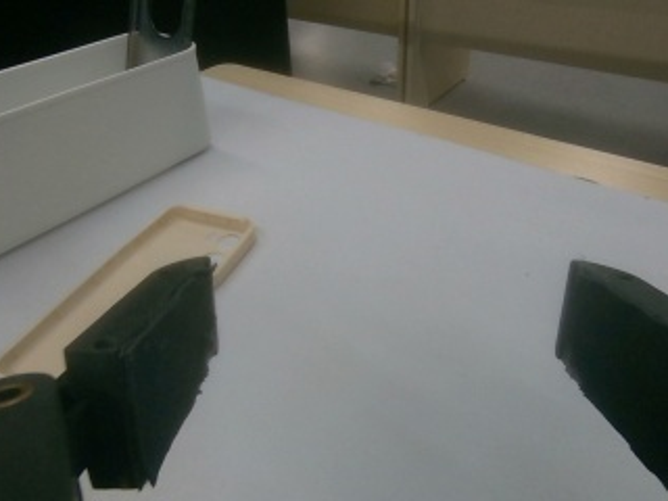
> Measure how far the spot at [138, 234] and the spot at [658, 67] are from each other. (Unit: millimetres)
~1609 mm.
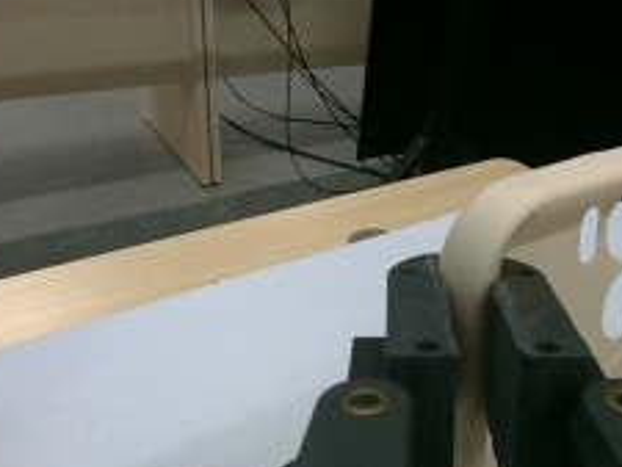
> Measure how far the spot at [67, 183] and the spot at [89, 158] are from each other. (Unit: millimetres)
~167 mm.
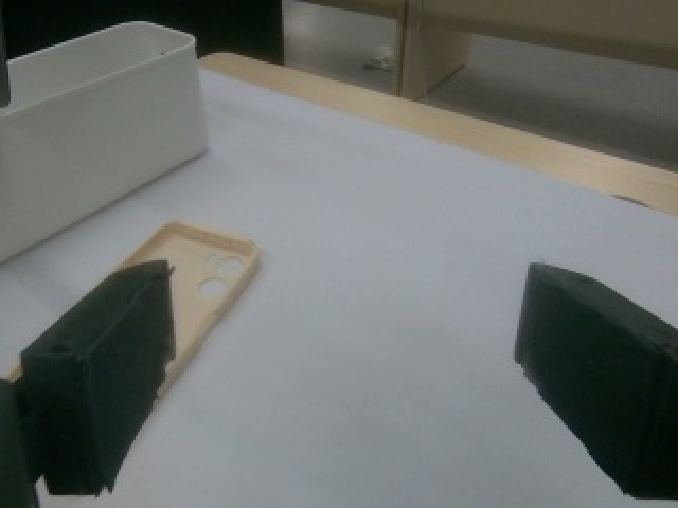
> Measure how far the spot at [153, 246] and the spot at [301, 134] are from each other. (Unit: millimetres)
~183 mm.
